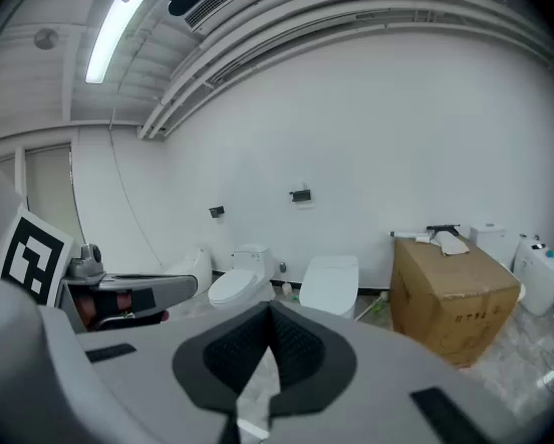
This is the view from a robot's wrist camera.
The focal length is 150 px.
> Which is nearer to the camera, would you say: the point at column 184, row 242 or the point at column 208, row 300?
The point at column 208, row 300
> Which would the camera see as farther away: the point at column 272, row 248 or the point at column 287, row 90?
The point at column 272, row 248
> What's the range from the camera to the point at column 152, row 229?
Approx. 204 centimeters
> is the point at column 334, row 272 closer than 300 centimeters to the camera
Yes or no?
Yes
